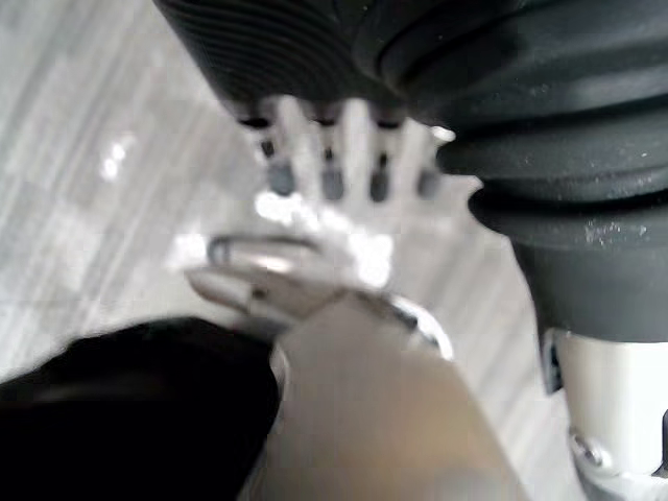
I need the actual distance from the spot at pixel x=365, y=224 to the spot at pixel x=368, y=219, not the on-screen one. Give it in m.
0.011
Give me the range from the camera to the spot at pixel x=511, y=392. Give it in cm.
63.5
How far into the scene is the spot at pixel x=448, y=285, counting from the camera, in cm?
58.1
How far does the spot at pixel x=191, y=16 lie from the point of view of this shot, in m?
0.081
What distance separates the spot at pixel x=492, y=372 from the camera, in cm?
62.0
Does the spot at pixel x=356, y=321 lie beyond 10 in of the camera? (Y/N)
N
